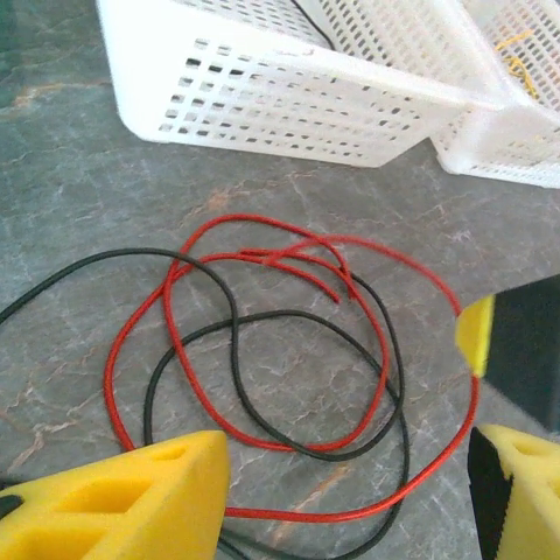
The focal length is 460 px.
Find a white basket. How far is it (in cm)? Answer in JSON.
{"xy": [235, 75], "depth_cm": 22.0}
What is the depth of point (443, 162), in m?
0.42
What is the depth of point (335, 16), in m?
0.42
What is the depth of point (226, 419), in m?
0.21
